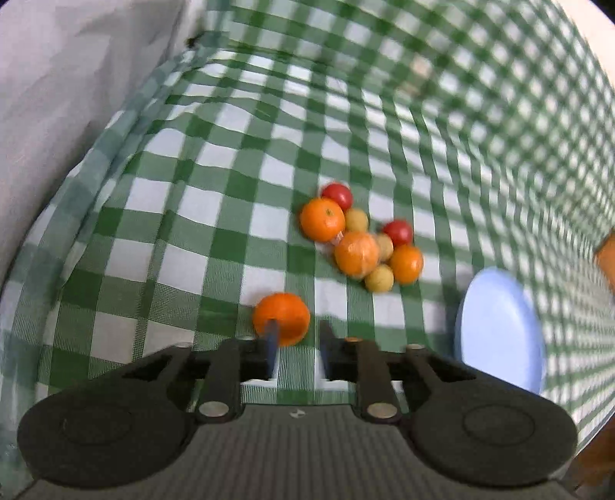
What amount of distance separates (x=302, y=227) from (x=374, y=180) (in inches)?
4.91

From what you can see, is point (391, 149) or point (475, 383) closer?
point (475, 383)

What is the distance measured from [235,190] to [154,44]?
0.212 meters

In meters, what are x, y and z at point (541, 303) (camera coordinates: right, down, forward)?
(0.426, 0.081, 0.365)

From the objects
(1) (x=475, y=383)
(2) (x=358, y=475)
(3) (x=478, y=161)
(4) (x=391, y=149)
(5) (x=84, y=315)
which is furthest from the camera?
(3) (x=478, y=161)

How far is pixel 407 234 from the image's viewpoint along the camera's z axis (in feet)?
0.922

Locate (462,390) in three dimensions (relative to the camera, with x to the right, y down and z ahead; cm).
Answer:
(4.3, 3.6, 6.1)

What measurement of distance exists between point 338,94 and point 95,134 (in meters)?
0.339

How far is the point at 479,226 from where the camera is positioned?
0.364 m

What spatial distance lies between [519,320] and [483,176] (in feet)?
0.884

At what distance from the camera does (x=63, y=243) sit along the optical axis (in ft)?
0.478

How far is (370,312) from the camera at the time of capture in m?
0.244

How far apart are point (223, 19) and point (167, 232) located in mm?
313

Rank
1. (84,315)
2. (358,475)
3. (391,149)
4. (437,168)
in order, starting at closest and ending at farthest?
(358,475), (84,315), (391,149), (437,168)

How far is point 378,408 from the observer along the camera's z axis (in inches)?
2.37

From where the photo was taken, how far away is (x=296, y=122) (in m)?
0.312

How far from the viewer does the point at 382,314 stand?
9.73 inches

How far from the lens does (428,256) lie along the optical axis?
0.303m

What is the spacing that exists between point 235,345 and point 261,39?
44.5cm

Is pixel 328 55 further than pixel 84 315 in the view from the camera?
Yes

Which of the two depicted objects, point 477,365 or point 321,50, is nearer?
point 477,365

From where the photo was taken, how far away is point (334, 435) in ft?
0.170

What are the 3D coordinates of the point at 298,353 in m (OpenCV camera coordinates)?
(-0.001, 0.071, 0.204)
